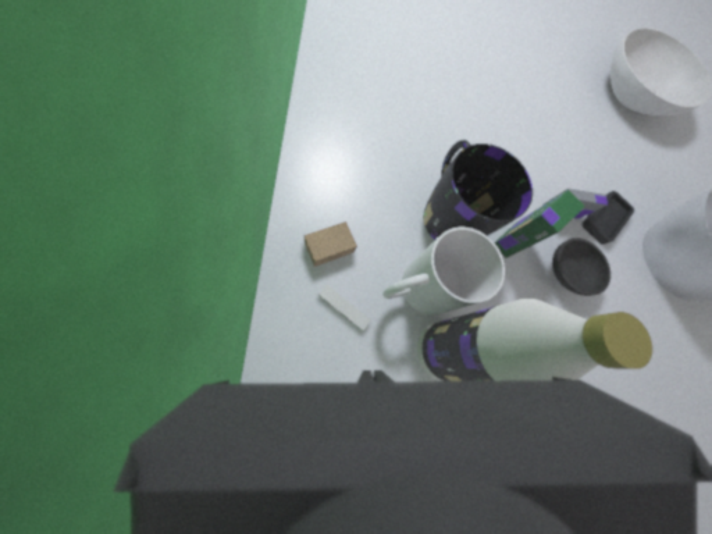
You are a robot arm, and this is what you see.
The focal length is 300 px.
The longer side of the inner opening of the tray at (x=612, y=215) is 8 cm.
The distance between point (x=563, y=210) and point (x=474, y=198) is 11 cm.
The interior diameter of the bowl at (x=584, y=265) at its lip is 7 cm.
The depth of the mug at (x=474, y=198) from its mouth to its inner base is 10 cm.
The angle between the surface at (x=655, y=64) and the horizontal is 47 degrees.
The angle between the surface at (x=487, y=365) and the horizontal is 90 degrees.
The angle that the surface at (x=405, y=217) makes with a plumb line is 90 degrees.
